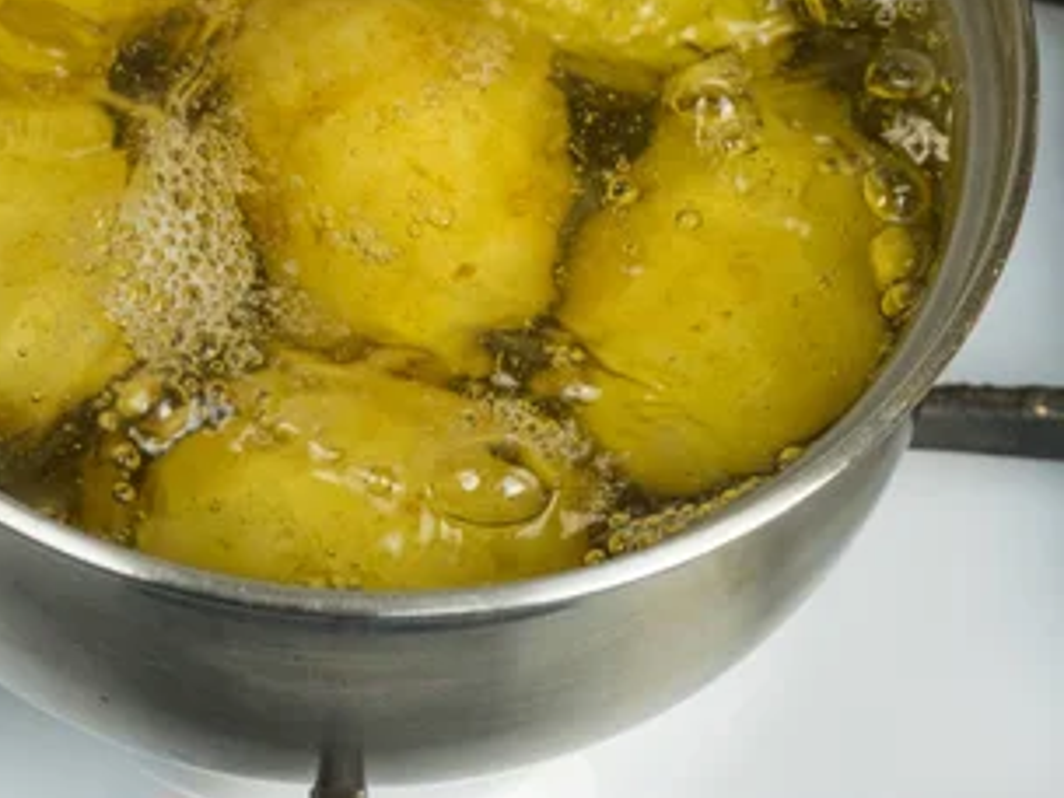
**Question:** how long the peeled potato @ (365, 484) in real life
Measure in centimetres.
**Answer:** ~7.1 cm

